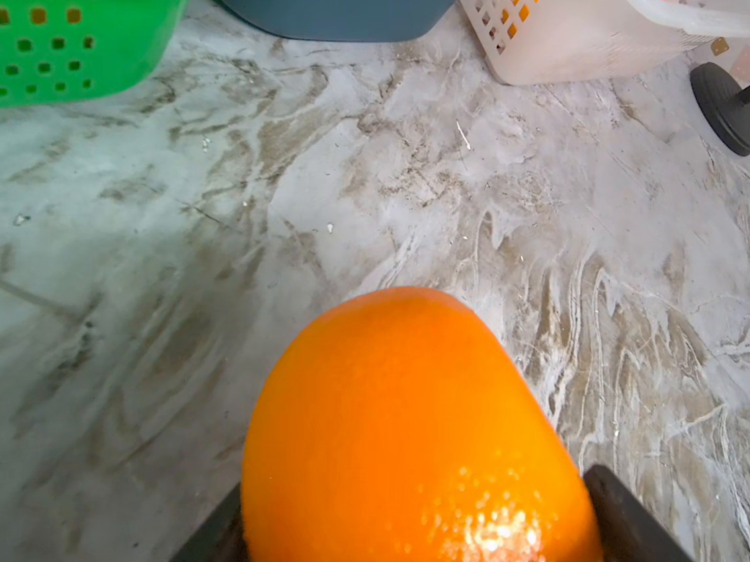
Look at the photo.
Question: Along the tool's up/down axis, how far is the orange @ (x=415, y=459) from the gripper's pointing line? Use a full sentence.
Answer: Aligning the fingers with the orange @ (x=415, y=459), as seen in the wrist camera, takes a vertical move of 2.9 centimetres up.

